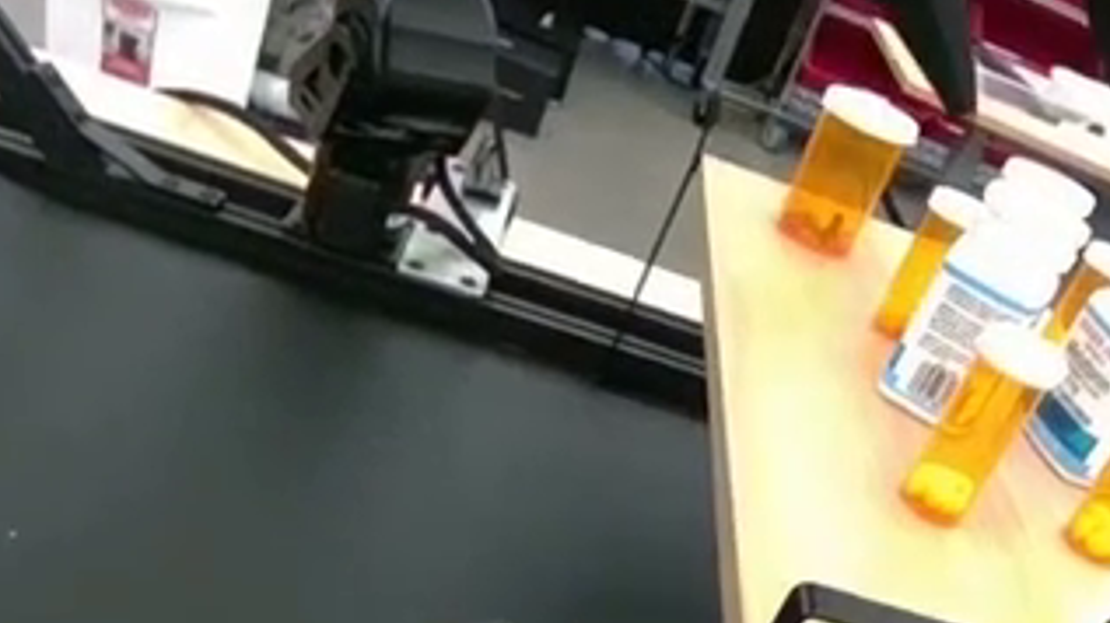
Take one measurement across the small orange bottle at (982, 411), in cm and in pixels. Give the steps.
Actual size ≈ 6.5 cm
Endpoints: (914, 506), (1039, 333)
Size in pixels = sqrt((1039 - 914)^2 + (506 - 333)^2) = 213 px
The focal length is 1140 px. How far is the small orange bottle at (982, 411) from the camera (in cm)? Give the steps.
Depth = focal length * actual size / size in pixels = 1140 * 6.5 / 213 = 34.8 cm
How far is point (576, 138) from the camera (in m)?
3.515
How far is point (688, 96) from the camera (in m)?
4.322
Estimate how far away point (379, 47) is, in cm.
55.1
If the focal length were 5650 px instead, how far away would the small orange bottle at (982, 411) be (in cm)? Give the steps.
Depth = focal length * actual size / size in pixels = 5650 * 6.5 / 213 = 172.4 cm
